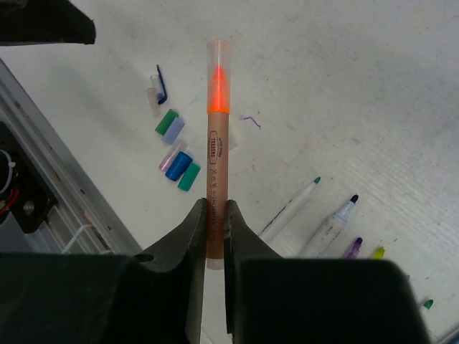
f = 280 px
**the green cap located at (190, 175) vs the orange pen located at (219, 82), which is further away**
The green cap

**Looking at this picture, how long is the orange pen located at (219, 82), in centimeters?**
11.3 centimeters

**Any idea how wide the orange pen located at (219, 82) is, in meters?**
0.011 meters

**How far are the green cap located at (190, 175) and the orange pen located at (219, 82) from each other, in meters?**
0.164 meters

